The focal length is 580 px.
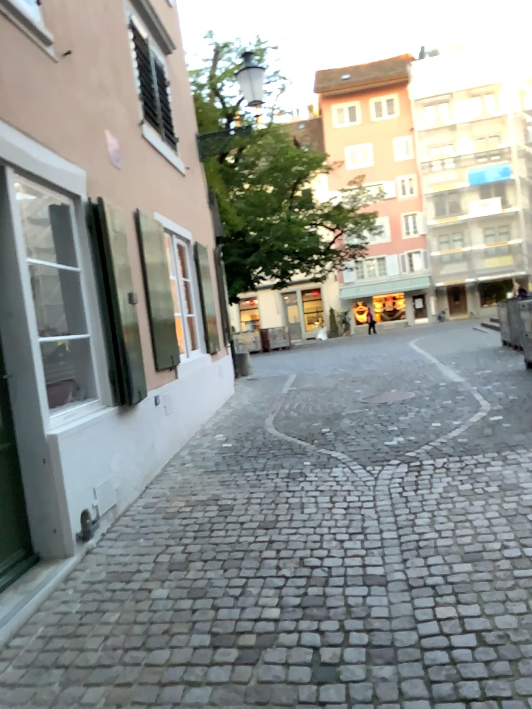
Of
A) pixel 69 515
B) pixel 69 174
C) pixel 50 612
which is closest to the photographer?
pixel 50 612

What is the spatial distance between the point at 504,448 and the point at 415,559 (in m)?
1.99

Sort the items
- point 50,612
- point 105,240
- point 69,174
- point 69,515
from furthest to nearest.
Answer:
point 105,240, point 69,174, point 69,515, point 50,612

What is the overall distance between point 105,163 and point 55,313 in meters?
1.45

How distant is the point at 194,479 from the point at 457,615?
270 centimetres

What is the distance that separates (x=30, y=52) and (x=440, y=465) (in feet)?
12.7

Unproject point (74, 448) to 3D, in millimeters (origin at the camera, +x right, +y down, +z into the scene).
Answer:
(-1134, 609, 3455)

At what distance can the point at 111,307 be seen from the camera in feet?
13.9

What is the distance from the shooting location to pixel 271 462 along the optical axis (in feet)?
16.3

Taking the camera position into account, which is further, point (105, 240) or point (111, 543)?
point (105, 240)

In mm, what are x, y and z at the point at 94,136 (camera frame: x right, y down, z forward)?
(-1325, -1640, 4496)

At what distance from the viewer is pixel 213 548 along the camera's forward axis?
10.8 feet

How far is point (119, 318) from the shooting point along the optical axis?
4.34 metres

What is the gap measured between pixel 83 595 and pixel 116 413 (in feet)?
5.11

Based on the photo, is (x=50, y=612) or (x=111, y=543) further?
(x=111, y=543)

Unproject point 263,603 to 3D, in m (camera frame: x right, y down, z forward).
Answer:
(-0.01, 1.18, 2.65)

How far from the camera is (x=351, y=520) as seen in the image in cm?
352

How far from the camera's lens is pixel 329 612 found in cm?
253

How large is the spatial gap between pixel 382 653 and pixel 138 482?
274cm

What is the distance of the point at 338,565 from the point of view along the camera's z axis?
2.96 meters

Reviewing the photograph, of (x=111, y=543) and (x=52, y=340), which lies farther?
(x=52, y=340)

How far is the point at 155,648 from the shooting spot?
238cm

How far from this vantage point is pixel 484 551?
9.47 feet
